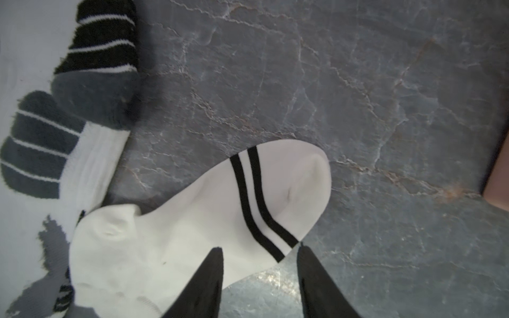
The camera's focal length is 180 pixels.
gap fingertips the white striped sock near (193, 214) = 2.1 in
